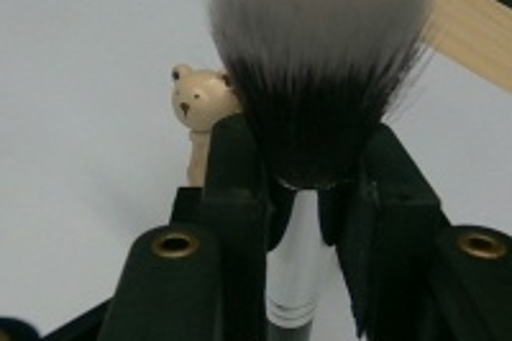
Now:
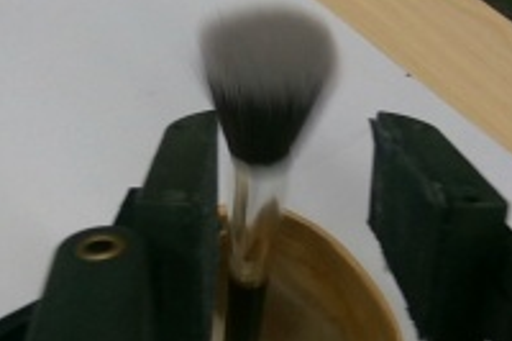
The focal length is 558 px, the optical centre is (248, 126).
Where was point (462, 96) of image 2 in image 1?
[437, 42]
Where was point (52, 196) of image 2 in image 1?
[135, 114]
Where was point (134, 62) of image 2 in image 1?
[186, 29]
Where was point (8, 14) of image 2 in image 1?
[94, 3]
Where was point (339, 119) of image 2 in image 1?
hidden
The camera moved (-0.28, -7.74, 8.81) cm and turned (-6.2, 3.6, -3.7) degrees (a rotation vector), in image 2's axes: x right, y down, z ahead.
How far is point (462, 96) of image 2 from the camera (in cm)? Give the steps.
Match in image 1: (437, 42)
Lens distortion: small
Corrected for the turn = (437, 42) rotated by (6.2, -3.6, 3.7) degrees = (409, -7)
Shift in y = -7 - 96 = -103 px
Pixels from centre = -7 - 126 = -133 px
Depth = (focal length × move down - pixels from centre × move ahead) / shift = (558 × (-7.74) - (-133) × 8.81) / (-103) = (-4318.92 - (-1171.73)) / (-103) = -3147.19 / (-103) = 30.6 cm
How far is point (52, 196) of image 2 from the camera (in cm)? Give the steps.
Match in image 1: (135, 114)
Lens distortion: small
Corrected for the turn = (135, 114) rotated by (6.2, -3.6, 3.7) degrees = (100, 44)
Shift in y = 44 - 196 = -152 px
Pixels from centre = 44 - 126 = -82 px
Depth = (focal length × move down - pixels from centre × move ahead) / shift = (558 × (-7.74) - (-82) × 8.81) / (-152) = (-4318.92 - (-722.42)) / (-152) = -3596.5 / (-152) = 23.7 cm
